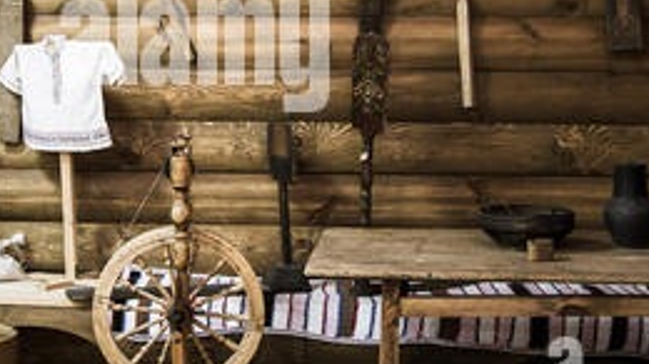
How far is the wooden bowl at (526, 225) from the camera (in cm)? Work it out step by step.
Opposite edges: (477, 224), (575, 224)
True span: about 35.7 cm
Span in pixels = 575 - 477 = 98 px
Focal length: about 1160 px
Depth = focal length * true span / span in pixels = 1160 * 35.7 / 98 = 422.6 cm
